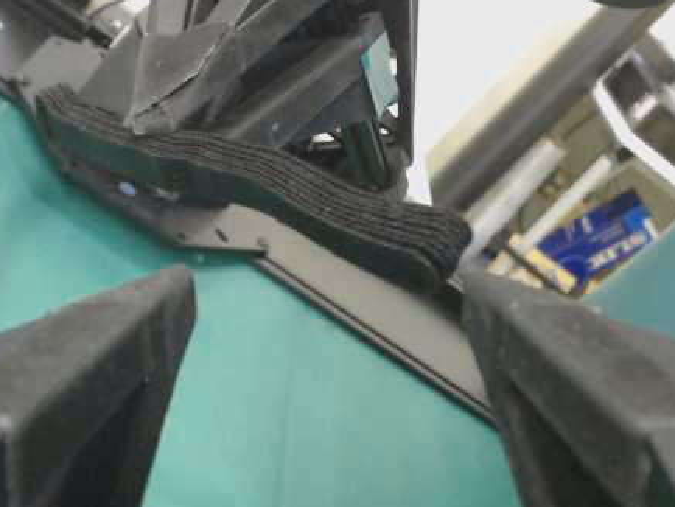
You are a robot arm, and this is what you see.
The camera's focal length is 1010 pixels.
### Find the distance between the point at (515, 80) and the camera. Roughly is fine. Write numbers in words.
One hundred nine inches.

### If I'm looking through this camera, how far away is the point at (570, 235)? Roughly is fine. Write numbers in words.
One hundred five inches.

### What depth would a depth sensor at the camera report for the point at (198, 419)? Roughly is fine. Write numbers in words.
Twenty-three inches.

